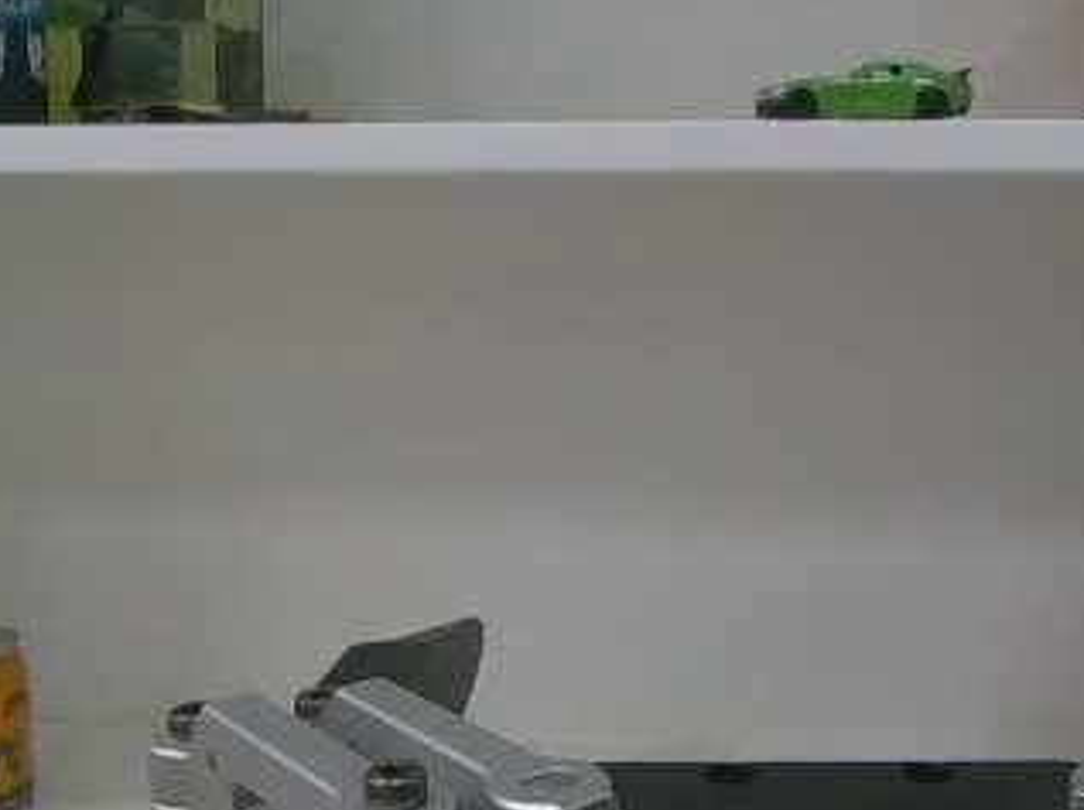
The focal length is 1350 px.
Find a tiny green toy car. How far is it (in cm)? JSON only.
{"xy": [887, 87], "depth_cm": 50.1}
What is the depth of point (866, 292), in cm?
72.8
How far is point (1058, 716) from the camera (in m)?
0.741
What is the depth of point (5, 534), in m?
0.801
